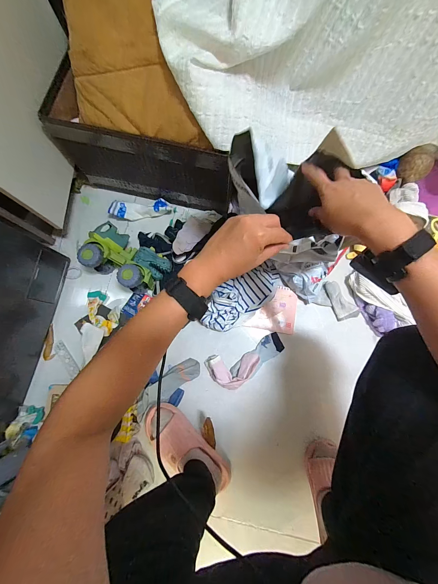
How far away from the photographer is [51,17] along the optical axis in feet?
1.832

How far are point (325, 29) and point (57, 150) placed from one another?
2.113ft

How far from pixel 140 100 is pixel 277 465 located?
2.883ft

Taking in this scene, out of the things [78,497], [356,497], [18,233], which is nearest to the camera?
[78,497]

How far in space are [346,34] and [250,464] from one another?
3.041ft

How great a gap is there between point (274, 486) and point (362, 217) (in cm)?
64.2

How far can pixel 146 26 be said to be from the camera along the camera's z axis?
41.6 centimetres

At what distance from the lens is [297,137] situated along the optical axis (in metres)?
0.575

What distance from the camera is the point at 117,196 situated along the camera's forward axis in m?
0.750

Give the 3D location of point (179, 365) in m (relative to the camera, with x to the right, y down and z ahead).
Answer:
(-0.109, 0.202, 0.648)

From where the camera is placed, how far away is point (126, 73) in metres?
0.451

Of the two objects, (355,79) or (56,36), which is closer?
(355,79)

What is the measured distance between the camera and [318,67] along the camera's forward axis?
1.550 feet

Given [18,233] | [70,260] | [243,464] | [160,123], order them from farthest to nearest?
[70,260] → [243,464] → [18,233] → [160,123]

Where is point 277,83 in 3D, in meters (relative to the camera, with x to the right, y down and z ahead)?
(0.124, -0.438, 0.499)

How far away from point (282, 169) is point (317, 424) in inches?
24.51

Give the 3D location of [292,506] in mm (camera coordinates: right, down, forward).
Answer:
(174, 509, 563)

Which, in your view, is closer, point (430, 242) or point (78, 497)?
point (78, 497)

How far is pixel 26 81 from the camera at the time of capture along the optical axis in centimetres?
51.6

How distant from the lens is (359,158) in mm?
635

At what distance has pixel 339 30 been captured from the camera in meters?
0.425

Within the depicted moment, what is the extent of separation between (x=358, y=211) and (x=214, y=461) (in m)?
0.635
